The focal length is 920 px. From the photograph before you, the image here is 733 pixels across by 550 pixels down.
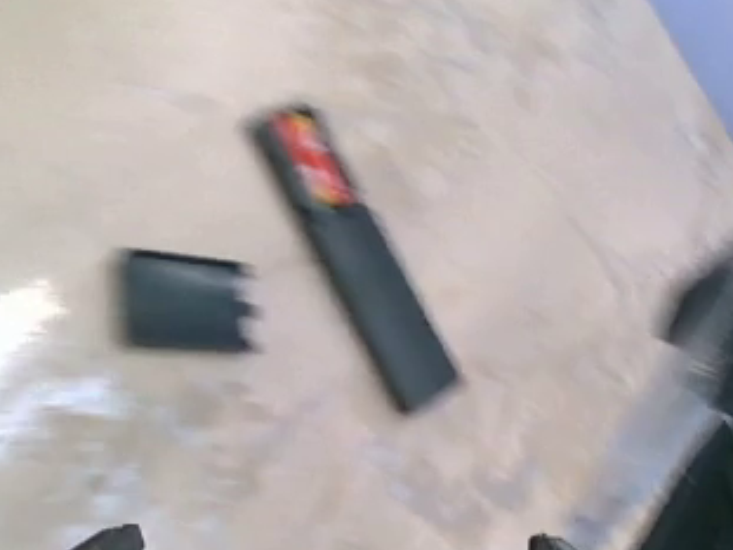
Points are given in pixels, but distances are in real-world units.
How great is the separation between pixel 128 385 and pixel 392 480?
0.415 feet

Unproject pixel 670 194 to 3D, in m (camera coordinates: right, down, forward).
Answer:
(0.204, -0.053, 0.625)

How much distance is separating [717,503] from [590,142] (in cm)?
23.4

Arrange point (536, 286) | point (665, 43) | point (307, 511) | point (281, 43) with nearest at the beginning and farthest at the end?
point (307, 511) < point (281, 43) < point (536, 286) < point (665, 43)

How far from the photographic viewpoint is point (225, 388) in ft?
1.21

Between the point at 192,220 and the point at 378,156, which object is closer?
the point at 192,220

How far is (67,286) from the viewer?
345mm

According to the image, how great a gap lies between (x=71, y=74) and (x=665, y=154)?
1.359 ft

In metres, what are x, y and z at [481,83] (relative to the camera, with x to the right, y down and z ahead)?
(0.066, -0.107, 0.540)

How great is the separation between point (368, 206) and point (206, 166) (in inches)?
3.09

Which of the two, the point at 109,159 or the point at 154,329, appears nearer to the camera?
the point at 154,329

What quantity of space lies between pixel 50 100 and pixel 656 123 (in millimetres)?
425

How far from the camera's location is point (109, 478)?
1.071 ft

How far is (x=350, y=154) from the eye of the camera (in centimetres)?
45.8

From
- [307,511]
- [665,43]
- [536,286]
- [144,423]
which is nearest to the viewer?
[144,423]

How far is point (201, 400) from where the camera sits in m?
0.36

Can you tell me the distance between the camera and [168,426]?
348mm

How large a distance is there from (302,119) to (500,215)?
13.5cm

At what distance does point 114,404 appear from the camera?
13.33 inches

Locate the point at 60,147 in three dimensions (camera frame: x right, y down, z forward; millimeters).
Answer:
(-118, -48, 365)

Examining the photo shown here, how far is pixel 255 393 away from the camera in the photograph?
1.236 feet

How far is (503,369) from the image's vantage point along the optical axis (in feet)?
1.54

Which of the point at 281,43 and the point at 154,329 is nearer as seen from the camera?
the point at 154,329
